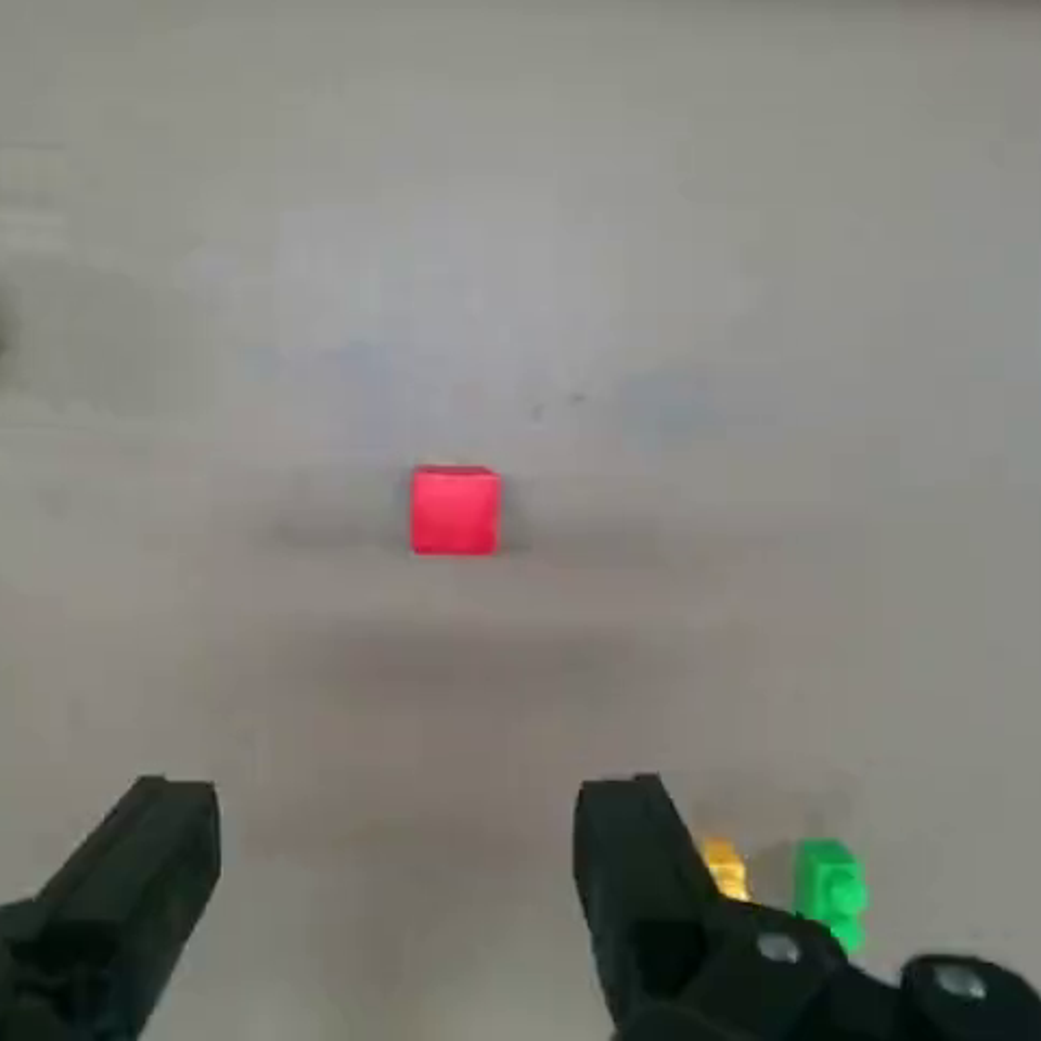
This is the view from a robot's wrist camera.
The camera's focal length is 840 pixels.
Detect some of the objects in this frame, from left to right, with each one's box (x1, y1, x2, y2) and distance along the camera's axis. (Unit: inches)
1. red cube: [410, 466, 501, 555], 19.3 in
2. yellow toy block: [701, 837, 750, 902], 24.0 in
3. green toy block: [794, 839, 870, 954], 23.7 in

